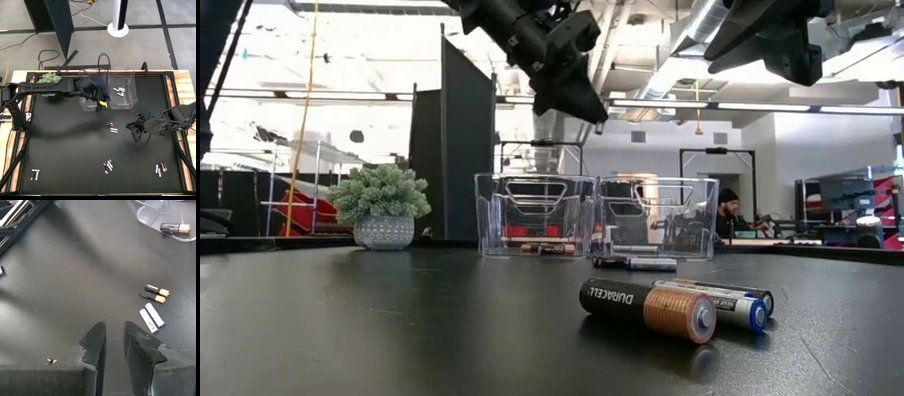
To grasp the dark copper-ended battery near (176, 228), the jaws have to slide right.
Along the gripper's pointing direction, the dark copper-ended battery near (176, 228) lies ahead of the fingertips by 9.3 in.
